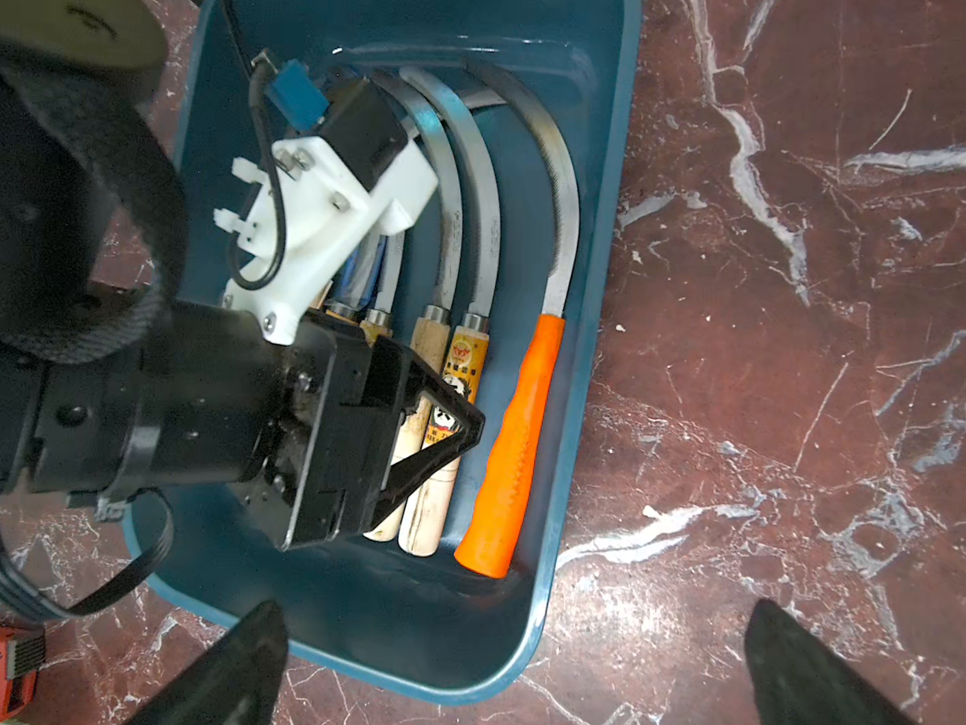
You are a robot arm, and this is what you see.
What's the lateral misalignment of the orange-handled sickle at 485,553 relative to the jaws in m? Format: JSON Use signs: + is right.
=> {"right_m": -0.017}
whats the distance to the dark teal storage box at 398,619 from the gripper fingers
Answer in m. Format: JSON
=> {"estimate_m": 0.197}
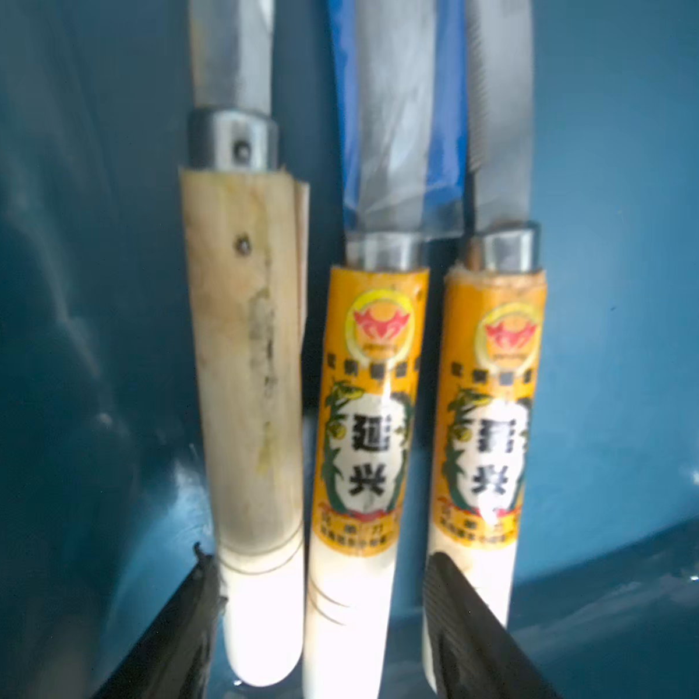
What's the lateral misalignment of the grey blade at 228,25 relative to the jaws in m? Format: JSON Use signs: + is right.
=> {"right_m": -0.016}
